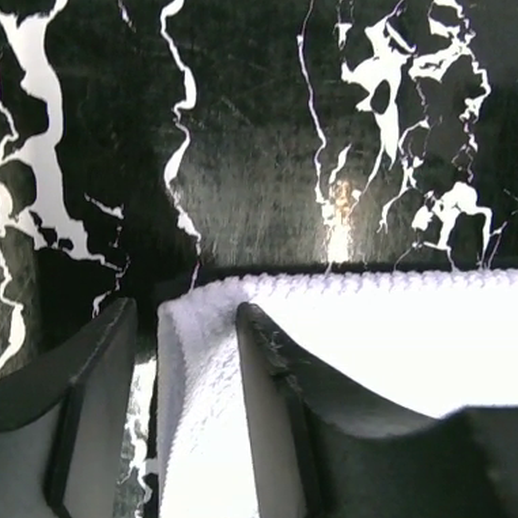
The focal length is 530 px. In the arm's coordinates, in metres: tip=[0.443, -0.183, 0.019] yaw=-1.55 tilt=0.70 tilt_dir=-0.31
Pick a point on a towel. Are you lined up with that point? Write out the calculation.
Towel: at (441, 343)
Going straight down, the gripper lands at: (183, 317)
Error right in the picture: about 0.090 m
Error up in the picture: about -0.017 m
Picture right, in the arm's axes = (cos(yaw), sin(yaw)) = (cos(-1.55), sin(-1.55)) = (0.021, -1.000)
Picture up, in the arm's axes = (-sin(yaw), cos(yaw)) = (1.000, 0.021)
Move = error right * picture right + error up * picture up = 0.090 * (0.021, -1.000) + (-0.017) * (1.000, 0.021) = (-0.015, -0.090) m
Goal = tip + move = (0.443, -0.183) + (-0.015, -0.090) = (0.428, -0.273) m
Length of the move = sqrt((-0.015)^2 + (-0.090)^2) = 0.091 m
Lined up (within 0.02 m)? 0.091 >= 0.02, so no
